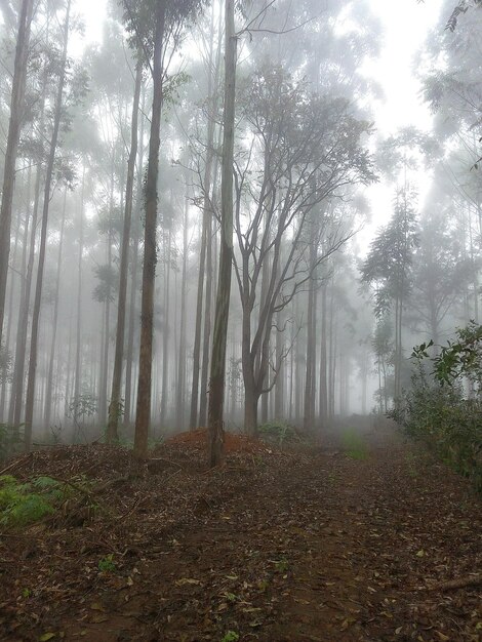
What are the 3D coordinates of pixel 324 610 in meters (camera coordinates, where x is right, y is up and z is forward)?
(0.57, -1.99, 2.94)

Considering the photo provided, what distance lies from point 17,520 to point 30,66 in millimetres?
13179

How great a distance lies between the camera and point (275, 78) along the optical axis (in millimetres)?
12352

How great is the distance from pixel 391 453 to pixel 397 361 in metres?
9.35

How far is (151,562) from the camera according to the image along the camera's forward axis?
3.78 metres

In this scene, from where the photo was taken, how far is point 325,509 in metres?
5.74

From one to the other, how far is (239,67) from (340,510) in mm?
19538

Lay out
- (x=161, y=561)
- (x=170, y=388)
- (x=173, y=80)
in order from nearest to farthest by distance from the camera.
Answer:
(x=161, y=561), (x=173, y=80), (x=170, y=388)

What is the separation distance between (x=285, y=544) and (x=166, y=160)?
25.7 meters

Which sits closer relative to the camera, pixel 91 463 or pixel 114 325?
pixel 91 463

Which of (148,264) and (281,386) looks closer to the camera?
(148,264)

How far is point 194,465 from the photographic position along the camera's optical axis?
8.04 m

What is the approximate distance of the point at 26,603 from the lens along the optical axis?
3.03m

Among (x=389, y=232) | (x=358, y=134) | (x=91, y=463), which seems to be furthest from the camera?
(x=389, y=232)

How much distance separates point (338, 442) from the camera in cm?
1495

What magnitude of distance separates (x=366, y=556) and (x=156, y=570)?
6.26 ft

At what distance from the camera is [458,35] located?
17922mm

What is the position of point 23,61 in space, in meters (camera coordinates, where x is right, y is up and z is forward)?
(-5.41, 6.46, 10.66)

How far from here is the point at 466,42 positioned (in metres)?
18.2

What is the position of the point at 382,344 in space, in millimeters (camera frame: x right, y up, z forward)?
(8198, -1342, 24938)

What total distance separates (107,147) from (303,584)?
25091 millimetres

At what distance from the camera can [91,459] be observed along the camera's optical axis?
24.4ft

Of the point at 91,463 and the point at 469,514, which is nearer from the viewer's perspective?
the point at 469,514
